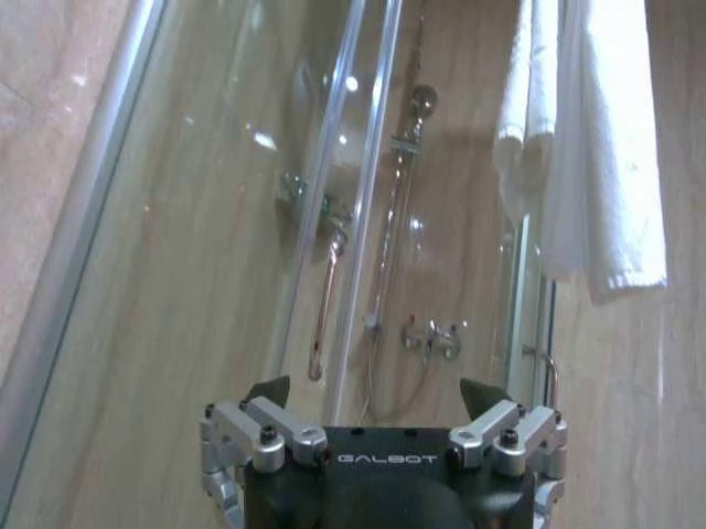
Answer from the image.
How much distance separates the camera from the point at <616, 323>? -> Approximately 1.19 m
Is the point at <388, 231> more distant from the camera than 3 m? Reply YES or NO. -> NO
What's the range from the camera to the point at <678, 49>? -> Approximately 1.35 m
